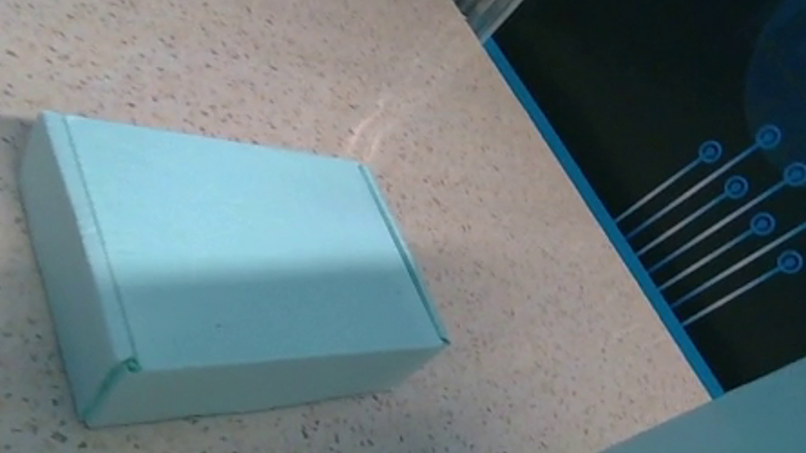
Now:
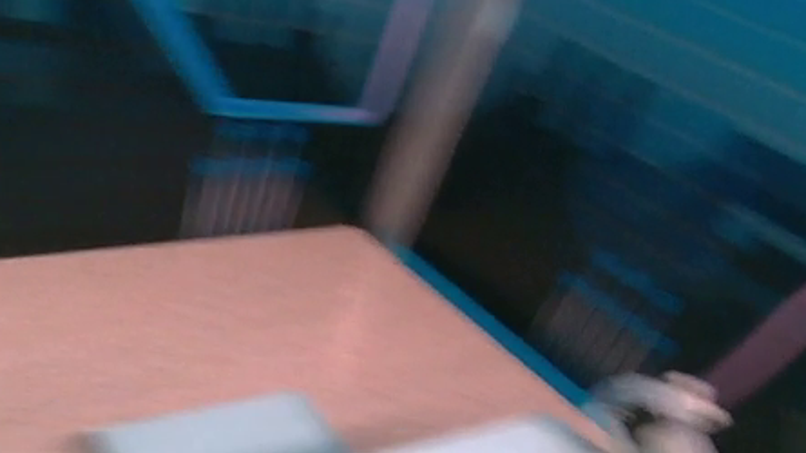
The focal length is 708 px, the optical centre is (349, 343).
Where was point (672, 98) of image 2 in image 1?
out of view
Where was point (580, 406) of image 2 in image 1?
[654, 306]
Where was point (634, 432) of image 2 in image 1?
out of view
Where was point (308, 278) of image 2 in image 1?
[378, 23]
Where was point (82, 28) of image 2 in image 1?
out of view
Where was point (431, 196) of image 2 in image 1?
out of view
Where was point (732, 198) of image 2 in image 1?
out of view
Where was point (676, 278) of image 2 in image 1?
out of view
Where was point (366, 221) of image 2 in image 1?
out of view
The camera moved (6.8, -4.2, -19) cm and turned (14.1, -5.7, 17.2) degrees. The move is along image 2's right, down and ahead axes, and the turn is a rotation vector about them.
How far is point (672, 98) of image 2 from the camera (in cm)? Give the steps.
In image 1: out of view, so can't triangulate
Depth ≈ 66.9 cm
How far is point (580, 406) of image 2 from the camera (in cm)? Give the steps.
In image 1: (654, 306)
Lens distortion: small
Without the rotation = (654, 306) rotated by (-14.1, 5.7, -17.2) degrees = (742, 377)
Parallax in x = 742 - 580 = 162 px
Pixels from centre = 742 - 349 = 393 px
Depth = (focal length × move right - pixels from centre × move ahead) / parallax = (708 × 6.8 - 393 × (-19)) / 162 = (4814.4 - (-7467)) / 162 = 12281.4 / 162 = 75.8 cm
